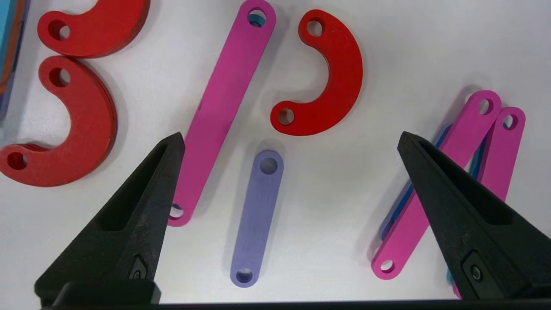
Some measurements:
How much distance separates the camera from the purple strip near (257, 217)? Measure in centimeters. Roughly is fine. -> 16 cm
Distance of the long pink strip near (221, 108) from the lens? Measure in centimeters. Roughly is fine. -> 15 cm
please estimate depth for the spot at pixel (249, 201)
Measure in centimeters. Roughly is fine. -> 16 cm
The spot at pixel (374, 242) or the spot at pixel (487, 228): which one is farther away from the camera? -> the spot at pixel (374, 242)
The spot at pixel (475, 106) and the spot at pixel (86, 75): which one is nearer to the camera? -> the spot at pixel (86, 75)
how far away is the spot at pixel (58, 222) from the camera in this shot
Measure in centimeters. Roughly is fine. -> 16 cm
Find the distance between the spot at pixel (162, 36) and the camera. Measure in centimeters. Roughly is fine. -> 15 cm
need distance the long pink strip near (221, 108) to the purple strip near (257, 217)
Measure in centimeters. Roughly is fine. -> 7 cm
